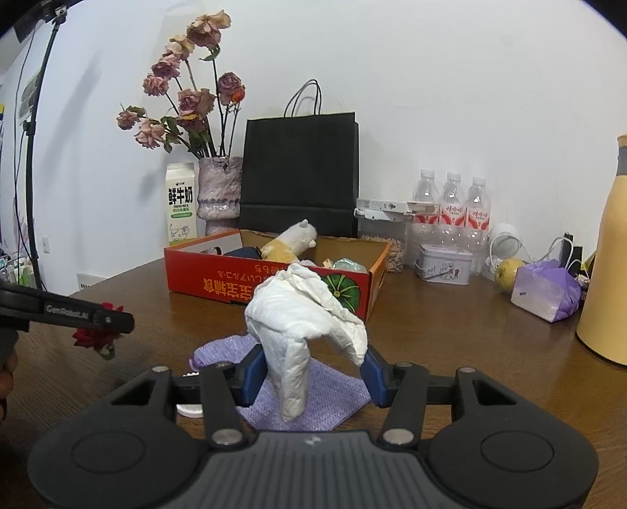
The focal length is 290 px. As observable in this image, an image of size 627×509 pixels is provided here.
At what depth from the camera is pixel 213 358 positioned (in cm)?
24.5

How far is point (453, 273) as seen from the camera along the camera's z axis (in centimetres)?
52.5

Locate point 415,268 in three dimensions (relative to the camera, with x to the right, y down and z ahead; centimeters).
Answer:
(22.0, -3.2, 60.7)

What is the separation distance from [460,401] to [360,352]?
0.055m

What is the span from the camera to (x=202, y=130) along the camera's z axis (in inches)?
21.44

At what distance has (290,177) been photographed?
579 mm

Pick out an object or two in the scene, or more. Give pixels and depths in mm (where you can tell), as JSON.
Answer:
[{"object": "purple bag", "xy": [547, 290], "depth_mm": 357}, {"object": "crumpled white paper wad", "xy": [304, 317], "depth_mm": 119}, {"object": "metal tin", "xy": [445, 264], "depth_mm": 523}, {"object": "tall yellow flask", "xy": [611, 255]}]

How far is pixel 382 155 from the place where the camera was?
62.0 cm

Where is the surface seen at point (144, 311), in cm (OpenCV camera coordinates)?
(-24.6, 4.1, 36.8)

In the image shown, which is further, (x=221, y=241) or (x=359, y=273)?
(x=221, y=241)

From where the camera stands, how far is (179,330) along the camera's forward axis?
32.1 centimetres

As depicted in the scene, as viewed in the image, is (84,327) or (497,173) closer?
(84,327)

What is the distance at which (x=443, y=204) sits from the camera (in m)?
0.575

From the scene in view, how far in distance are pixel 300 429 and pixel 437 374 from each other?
150 millimetres

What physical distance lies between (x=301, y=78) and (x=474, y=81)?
1.416 ft

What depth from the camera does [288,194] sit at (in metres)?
0.590

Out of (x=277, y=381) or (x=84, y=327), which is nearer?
(x=277, y=381)

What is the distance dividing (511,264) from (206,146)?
700 millimetres
